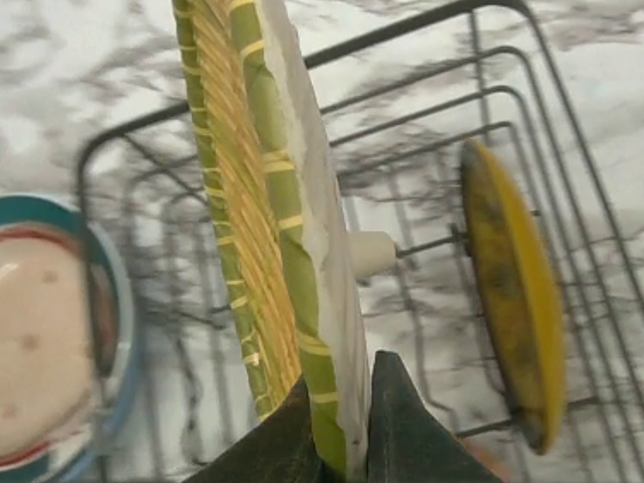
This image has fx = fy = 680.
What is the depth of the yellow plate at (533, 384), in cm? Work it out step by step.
Real size: about 12.5 cm
Edges: (481, 144), (554, 435)
Size in pixels = sqrt((554 - 481)^2 + (435 - 144)^2) = 300 px
Depth = focal length * real size / size in pixels = 680 * 12.5 / 300 = 28.3 cm
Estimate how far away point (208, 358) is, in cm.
43.4
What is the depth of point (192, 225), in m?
0.46
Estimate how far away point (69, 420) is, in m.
0.41
